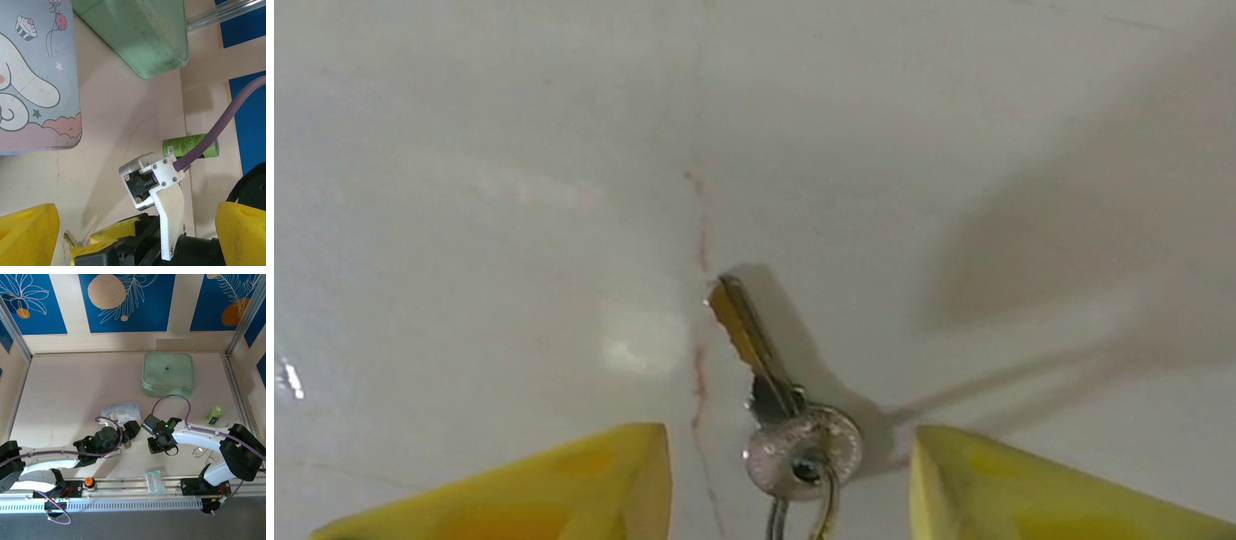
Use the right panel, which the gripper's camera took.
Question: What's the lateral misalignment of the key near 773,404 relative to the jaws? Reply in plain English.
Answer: 0.2 centimetres to the left, roughly.

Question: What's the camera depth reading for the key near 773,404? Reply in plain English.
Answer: That's 10.2 centimetres.

